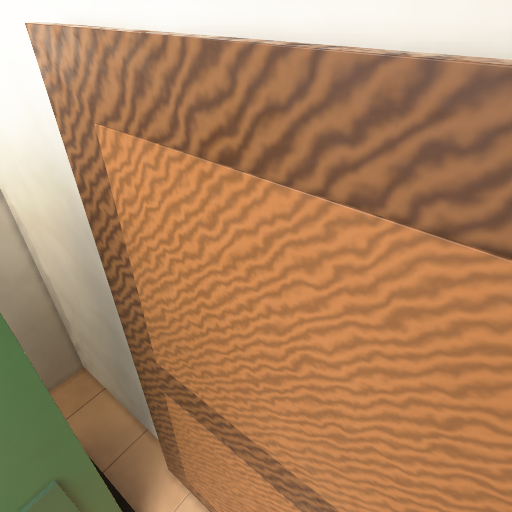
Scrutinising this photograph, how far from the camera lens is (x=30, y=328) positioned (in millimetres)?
2225

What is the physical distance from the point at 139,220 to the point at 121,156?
0.159 metres

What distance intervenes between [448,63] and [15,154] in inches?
63.93

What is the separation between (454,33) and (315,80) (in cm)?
15.5

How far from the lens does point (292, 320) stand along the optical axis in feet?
2.144

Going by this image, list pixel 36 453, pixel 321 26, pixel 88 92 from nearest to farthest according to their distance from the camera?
1. pixel 321 26
2. pixel 88 92
3. pixel 36 453

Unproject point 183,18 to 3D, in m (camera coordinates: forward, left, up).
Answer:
(0.587, 0.125, 0.410)

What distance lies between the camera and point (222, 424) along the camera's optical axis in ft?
3.819

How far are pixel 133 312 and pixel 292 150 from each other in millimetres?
924

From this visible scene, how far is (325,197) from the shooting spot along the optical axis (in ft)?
1.589

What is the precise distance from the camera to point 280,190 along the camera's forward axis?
52.3cm

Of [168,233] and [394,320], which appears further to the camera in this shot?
[168,233]

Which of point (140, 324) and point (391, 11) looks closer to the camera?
point (391, 11)

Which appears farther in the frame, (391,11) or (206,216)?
(206,216)

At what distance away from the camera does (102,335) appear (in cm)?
190.6

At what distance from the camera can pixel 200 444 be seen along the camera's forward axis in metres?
1.419

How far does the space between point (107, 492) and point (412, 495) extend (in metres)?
1.414

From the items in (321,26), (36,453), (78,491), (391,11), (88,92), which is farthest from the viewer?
(78,491)

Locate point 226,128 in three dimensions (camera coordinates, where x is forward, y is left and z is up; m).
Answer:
(0.538, 0.047, 0.201)

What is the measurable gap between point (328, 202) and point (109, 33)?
0.497 metres

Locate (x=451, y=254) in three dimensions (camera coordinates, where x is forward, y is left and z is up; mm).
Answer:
(407, -233, 2)

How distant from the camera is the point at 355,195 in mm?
454

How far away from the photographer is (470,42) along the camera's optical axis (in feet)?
1.219
